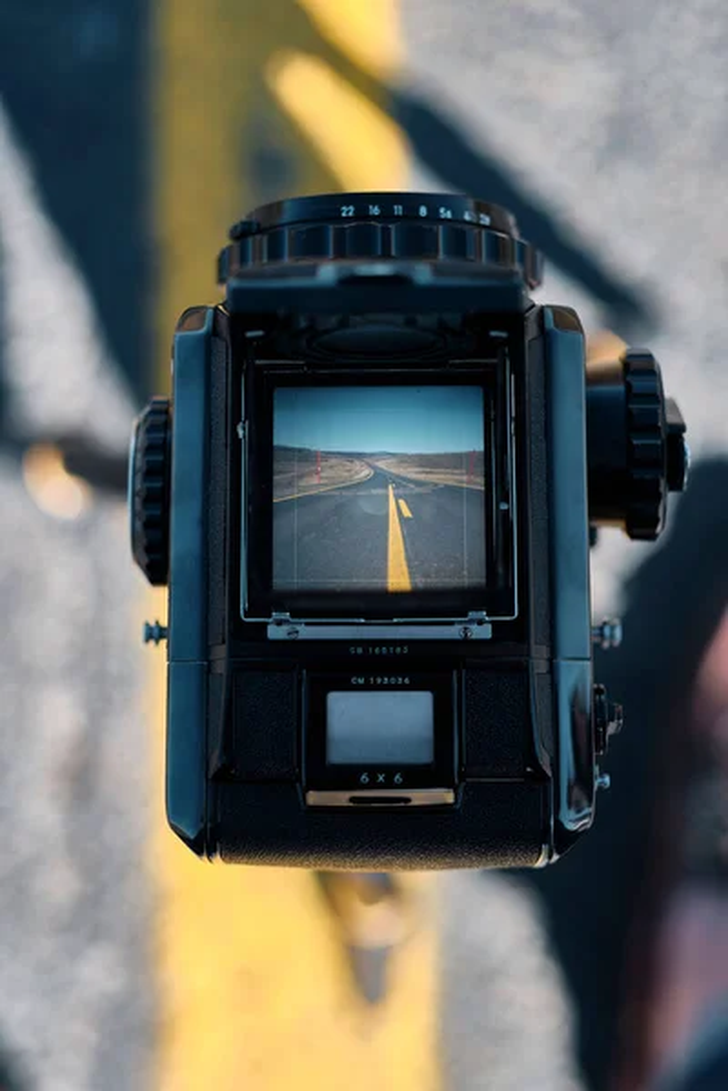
1. What's the camera located at 386,542's width? Report lengths in millimetres.
~133 mm
2. What is the longest measurement of the lens barrel located at 379,233? Report lengths in millimetres.
~74 mm
3. 110 mm of clearance, enough for the viewfinder screen located at 379,490? True or false?
true
